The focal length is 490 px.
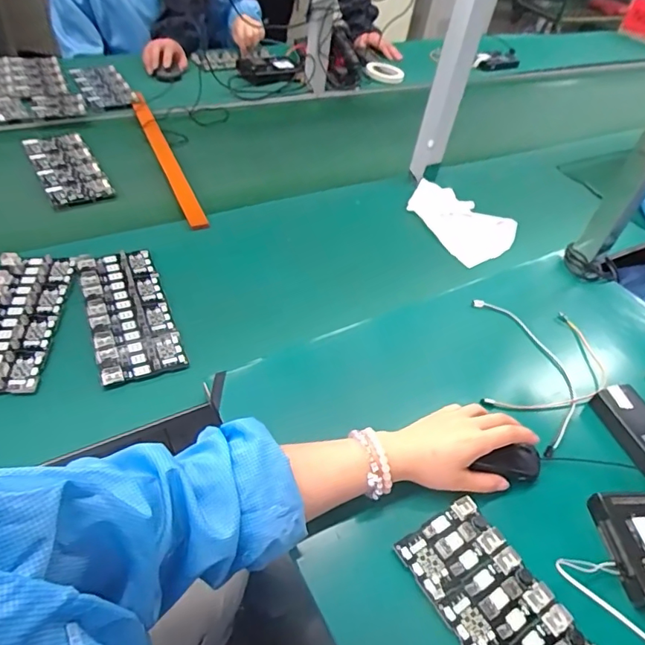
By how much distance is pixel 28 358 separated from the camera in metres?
0.576

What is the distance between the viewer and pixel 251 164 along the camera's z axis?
101.7cm

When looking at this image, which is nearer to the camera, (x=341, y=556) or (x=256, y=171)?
(x=341, y=556)

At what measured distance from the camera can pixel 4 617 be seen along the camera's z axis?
24.4cm

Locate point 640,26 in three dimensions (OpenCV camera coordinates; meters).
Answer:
(1.254, -1.169, 1.923)

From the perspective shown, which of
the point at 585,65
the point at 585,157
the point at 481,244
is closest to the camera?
the point at 481,244

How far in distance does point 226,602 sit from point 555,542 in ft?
1.396

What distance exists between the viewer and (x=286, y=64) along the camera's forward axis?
4.157 ft

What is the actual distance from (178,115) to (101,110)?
6.03 inches

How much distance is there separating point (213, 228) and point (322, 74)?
23.60 inches

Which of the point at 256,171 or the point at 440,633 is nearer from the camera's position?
the point at 440,633

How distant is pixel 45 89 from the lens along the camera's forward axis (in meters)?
1.032

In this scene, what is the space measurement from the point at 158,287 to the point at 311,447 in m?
0.350

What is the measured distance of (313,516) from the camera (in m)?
0.454

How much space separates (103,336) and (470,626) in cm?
50.4

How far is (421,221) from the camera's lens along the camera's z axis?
87.7 cm

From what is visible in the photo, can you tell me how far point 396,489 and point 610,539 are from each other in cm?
21.4

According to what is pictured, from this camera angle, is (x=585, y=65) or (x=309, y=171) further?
(x=585, y=65)

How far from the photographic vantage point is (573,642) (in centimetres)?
41.7

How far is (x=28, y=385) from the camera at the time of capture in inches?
22.09

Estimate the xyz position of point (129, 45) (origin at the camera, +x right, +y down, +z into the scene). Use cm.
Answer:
(-52.8, -75.6, 133.7)

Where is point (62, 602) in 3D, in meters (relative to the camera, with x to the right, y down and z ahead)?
(-0.144, 0.156, 0.276)

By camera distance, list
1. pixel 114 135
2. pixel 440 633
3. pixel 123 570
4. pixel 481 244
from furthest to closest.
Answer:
1. pixel 114 135
2. pixel 481 244
3. pixel 440 633
4. pixel 123 570
